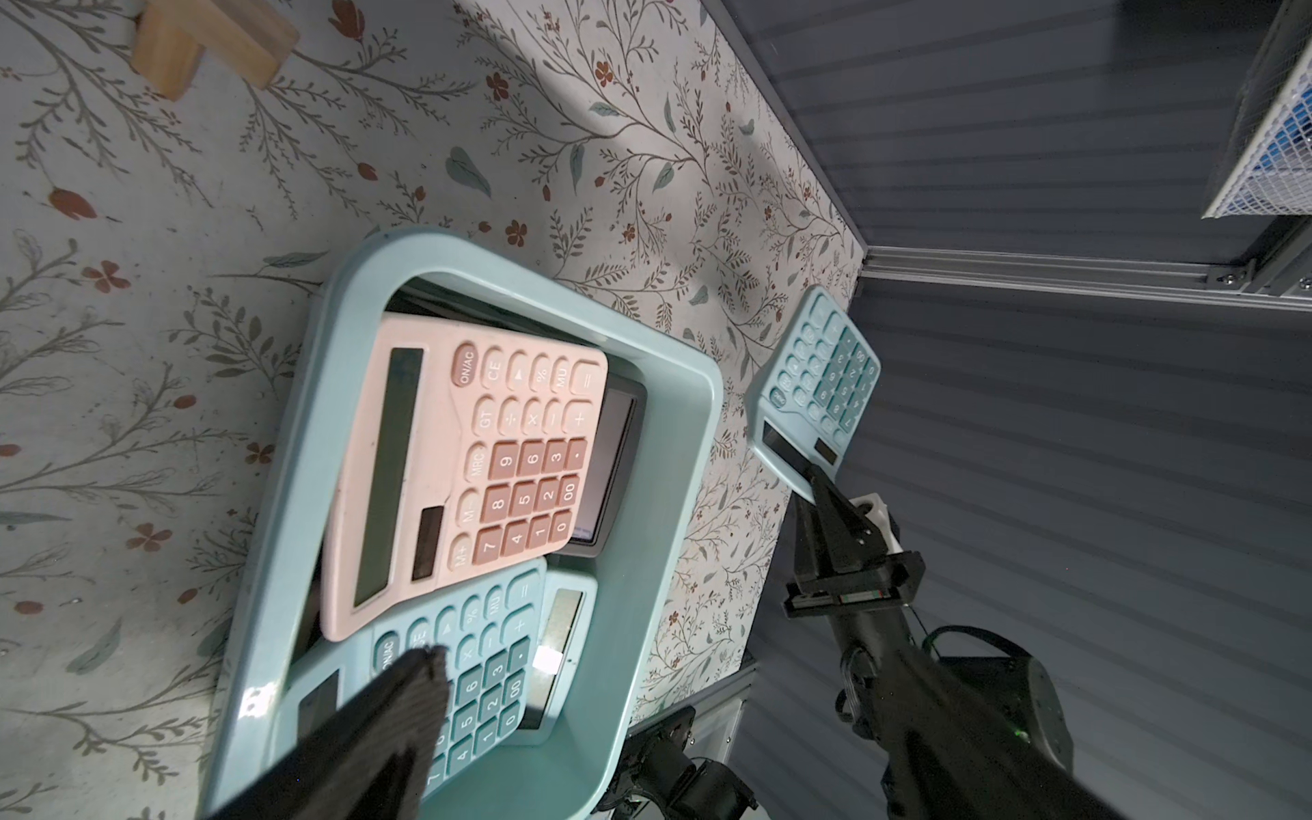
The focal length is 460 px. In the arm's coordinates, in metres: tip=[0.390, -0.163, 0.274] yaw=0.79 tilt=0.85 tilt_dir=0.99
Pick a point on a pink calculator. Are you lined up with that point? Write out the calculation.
Pink calculator: at (458, 493)
Spot straight below the gripper: (399, 470)
Gap right in the image: about 0.024 m
Gap up in the image: about -0.021 m
Image right, in the arm's axes = (cos(yaw), sin(yaw)) = (cos(0.79), sin(0.79)) = (0.704, 0.710)
Image up, in the arm's axes = (-sin(yaw), cos(yaw)) = (-0.710, 0.704)
Move = gap right * image right + gap up * image up = 0.024 * (0.704, 0.710) + (-0.021) * (-0.710, 0.704) = (0.032, 0.002) m
Goal = tip + move = (0.390, -0.163) + (0.032, 0.002) = (0.422, -0.161) m
Distance to move = sqrt(0.032^2 + 0.002^2) = 0.032 m
Lined up (within 0.02 m)? 0.032 >= 0.02, so no
